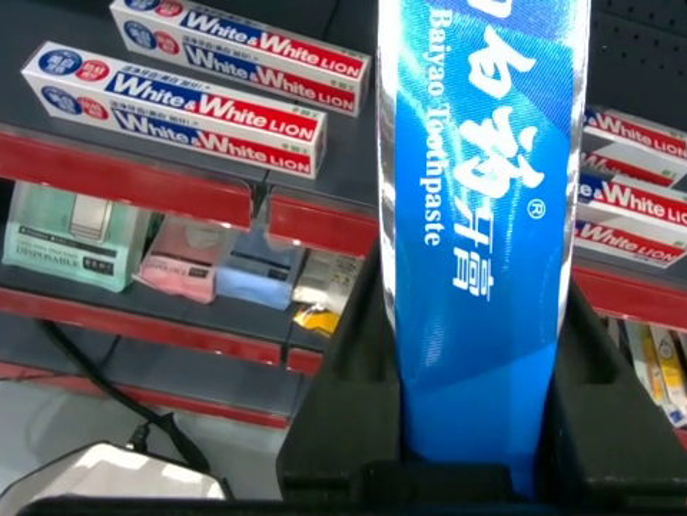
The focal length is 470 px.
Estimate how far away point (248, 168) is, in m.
0.39
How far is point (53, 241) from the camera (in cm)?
70.6
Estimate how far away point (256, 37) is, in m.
0.40
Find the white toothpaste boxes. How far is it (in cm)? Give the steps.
Position in the image: (215, 99)
Endpoints: (21, 71), (321, 148)
Apparent size = √((321 - 21)² + (148 - 71)²) = 310 px
True size ≈ 21.9 cm
Distance from the camera = focal length × true size / apparent size = 470 × 21.9 / 310 = 33.2 cm
